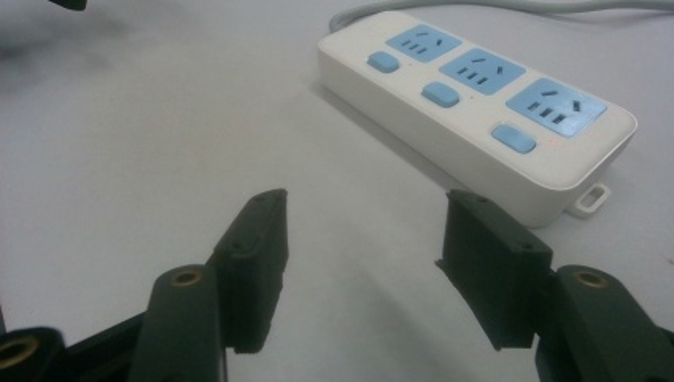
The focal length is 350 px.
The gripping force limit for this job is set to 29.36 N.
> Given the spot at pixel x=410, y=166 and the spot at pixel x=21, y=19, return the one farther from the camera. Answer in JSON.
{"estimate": "spot at pixel x=21, y=19"}
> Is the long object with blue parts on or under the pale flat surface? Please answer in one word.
On
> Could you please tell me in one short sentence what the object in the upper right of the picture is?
It is a power strip with three outlets.
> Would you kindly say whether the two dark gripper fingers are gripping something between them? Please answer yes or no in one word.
No
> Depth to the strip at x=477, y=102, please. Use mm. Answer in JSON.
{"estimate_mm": 168}
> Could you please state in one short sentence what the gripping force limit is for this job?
The gripping force limit is 29.36 N.
